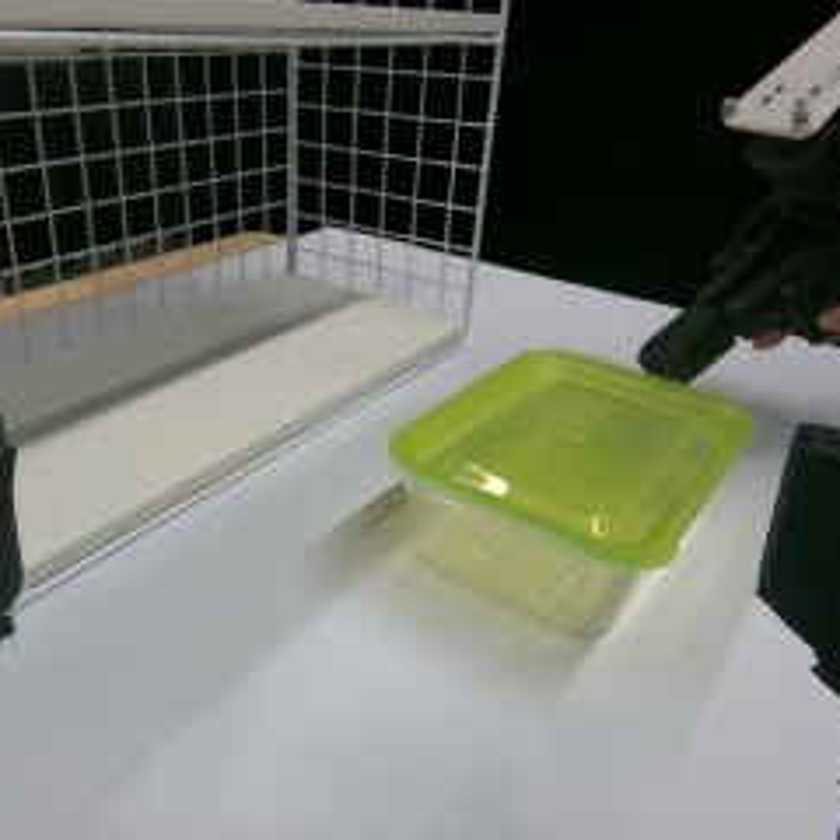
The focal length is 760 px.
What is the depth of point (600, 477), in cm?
33.9
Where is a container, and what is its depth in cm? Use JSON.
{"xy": [572, 435], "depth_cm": 35.8}
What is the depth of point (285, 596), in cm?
29.1
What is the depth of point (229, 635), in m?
0.273
